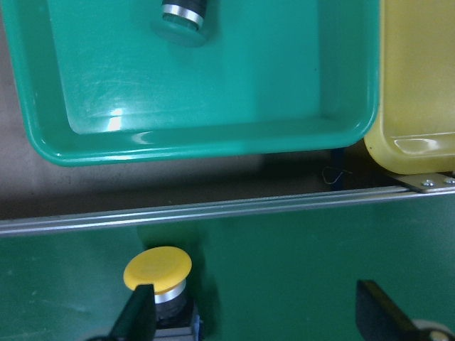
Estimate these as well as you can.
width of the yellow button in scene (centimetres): 4
